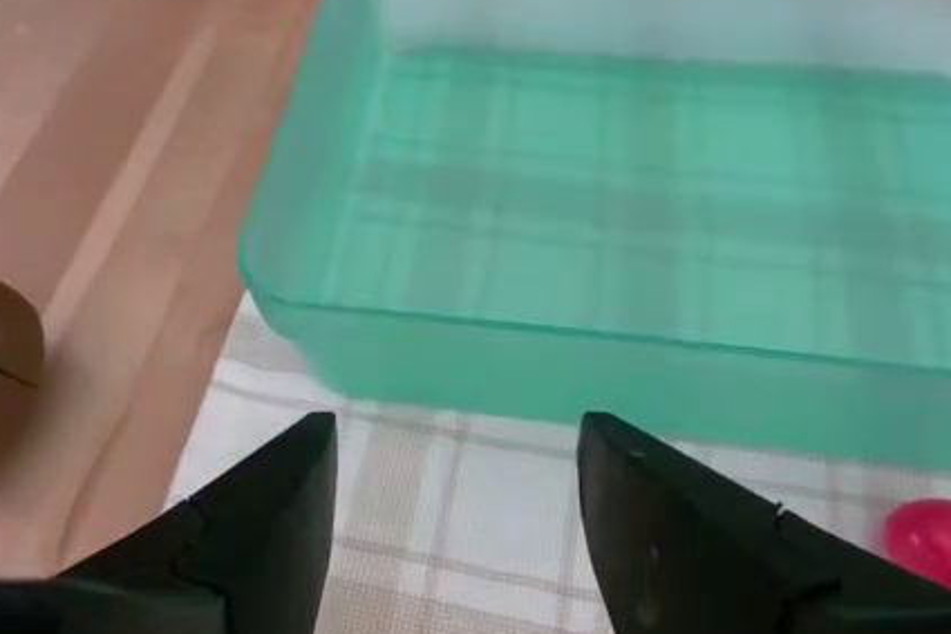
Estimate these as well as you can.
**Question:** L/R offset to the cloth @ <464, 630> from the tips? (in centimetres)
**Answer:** 1 cm to the right

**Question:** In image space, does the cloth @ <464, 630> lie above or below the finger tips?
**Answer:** Below

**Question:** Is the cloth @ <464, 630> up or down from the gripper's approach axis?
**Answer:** Down

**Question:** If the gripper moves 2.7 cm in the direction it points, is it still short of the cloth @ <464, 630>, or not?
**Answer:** Yes

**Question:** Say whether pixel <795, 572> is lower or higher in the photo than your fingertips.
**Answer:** Lower

